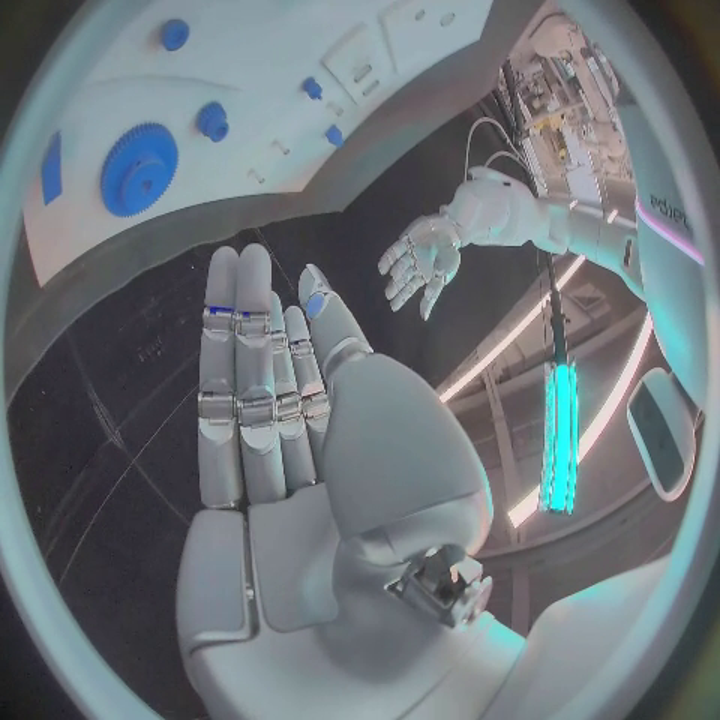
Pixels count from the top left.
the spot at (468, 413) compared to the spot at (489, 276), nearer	the spot at (489, 276)
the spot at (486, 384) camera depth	260 centimetres
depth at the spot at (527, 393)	235 centimetres
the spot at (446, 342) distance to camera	126 centimetres
